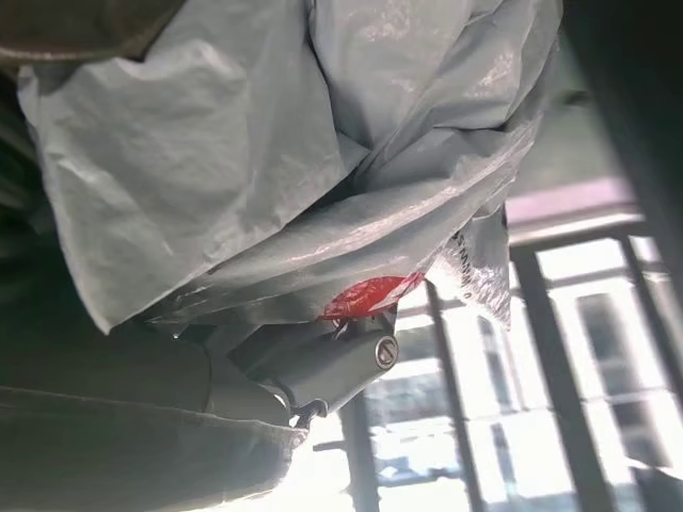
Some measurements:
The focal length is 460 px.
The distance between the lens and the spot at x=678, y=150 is 21.9 cm.
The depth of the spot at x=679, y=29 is 23.5 cm.
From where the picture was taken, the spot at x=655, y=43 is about 23.6 cm away.
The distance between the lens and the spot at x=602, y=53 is 24.1 cm.
